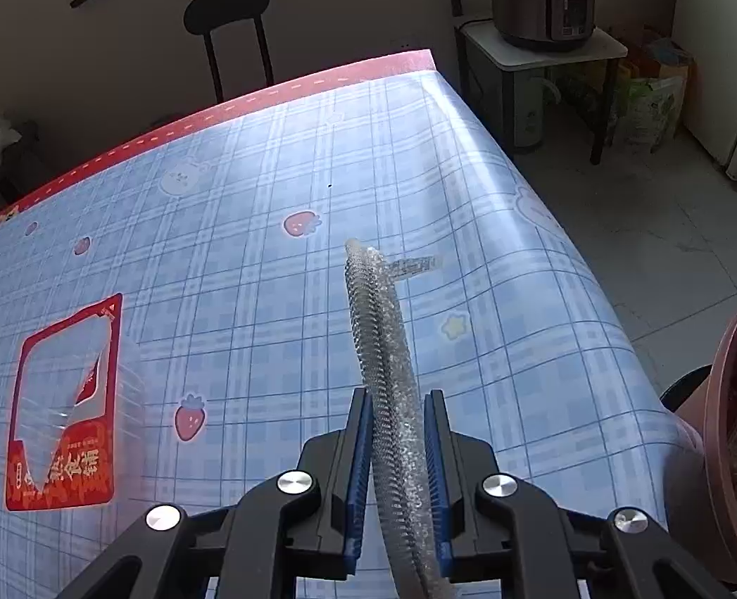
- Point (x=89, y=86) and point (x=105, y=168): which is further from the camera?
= point (x=89, y=86)
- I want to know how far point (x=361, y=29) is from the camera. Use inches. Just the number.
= 44.6
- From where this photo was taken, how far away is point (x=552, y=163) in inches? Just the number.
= 49.6
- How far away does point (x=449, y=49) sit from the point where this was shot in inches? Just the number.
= 48.4
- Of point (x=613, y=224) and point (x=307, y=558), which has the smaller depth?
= point (x=307, y=558)
